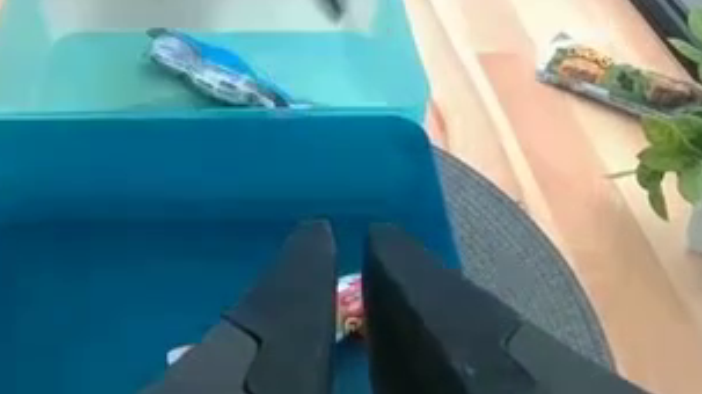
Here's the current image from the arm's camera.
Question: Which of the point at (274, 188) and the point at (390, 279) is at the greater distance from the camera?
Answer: the point at (274, 188)

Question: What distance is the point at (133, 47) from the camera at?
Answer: about 52.9 cm

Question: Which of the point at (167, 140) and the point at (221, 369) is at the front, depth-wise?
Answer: the point at (221, 369)

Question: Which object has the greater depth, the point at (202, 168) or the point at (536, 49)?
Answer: the point at (536, 49)

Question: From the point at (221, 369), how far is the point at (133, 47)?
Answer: about 50.3 cm

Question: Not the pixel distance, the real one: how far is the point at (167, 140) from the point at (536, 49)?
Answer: about 30.1 cm

